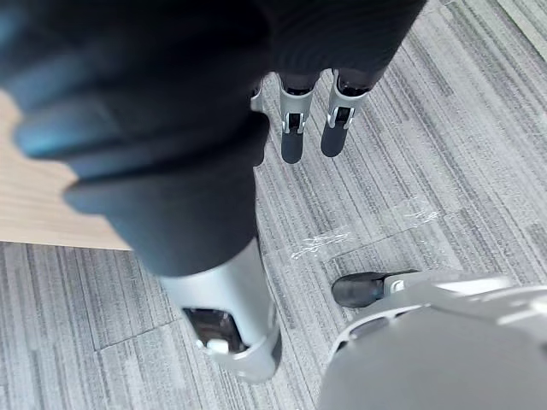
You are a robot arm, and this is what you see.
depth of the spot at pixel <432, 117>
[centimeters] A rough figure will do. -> 58 centimeters
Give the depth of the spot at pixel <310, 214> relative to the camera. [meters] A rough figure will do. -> 0.61 meters
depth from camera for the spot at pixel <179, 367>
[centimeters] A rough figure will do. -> 63 centimeters
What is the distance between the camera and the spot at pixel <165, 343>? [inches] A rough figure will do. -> 26 inches
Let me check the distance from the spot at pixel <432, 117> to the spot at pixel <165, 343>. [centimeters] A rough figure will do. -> 83 centimeters
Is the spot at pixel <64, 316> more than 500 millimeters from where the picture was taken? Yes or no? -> Yes
